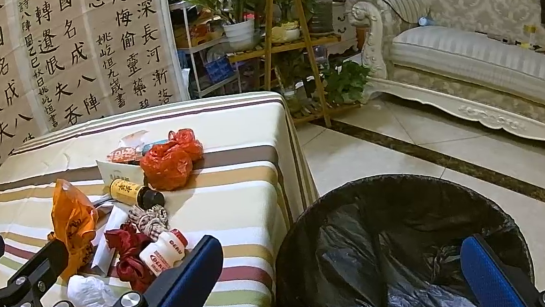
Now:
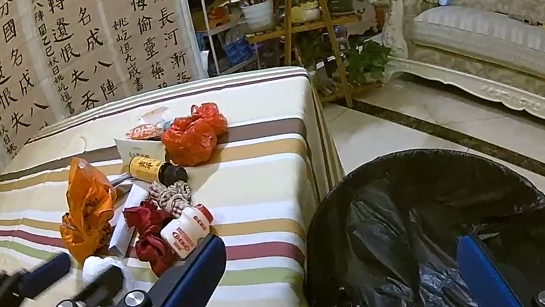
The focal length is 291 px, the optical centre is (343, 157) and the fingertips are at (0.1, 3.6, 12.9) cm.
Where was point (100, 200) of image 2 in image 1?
[83, 221]
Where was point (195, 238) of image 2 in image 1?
[171, 261]
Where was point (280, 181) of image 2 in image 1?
[251, 207]
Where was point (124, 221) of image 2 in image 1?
[106, 242]
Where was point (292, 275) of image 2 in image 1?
[260, 298]
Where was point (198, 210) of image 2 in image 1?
[174, 235]
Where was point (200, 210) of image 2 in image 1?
[176, 235]
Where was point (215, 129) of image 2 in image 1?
[191, 155]
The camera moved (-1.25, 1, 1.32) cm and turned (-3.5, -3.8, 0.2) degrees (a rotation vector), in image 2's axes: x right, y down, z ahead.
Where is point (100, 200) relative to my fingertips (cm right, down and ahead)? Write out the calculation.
Same point in image 1: (83, 221)
Lens distortion: too large to triangulate
Estimated depth: about 18.1 cm
Right of the camera: about -20.7 cm
Down from the camera: about 3.6 cm
From the fingertips = (right, down, depth) - fingertips = (-20.7, 3.6, 18.1) - (0.1, 3.6, 12.9) = (-20.8, 0.0, 5.2) cm
Would the fingertips close on that exact spot? no
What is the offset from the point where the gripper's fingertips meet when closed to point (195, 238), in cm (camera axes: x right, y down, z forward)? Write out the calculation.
Same point in image 1: (171, 261)
Lens distortion: too large to triangulate
Estimated depth: about 17.5 cm
Right of the camera: about -10.1 cm
Down from the camera: about 5.5 cm
From the fingertips = (right, down, depth) - fingertips = (-10.1, 5.5, 17.5) - (0.1, 3.6, 12.9) = (-10.2, 1.9, 4.6) cm
Would the fingertips close on that exact spot? no
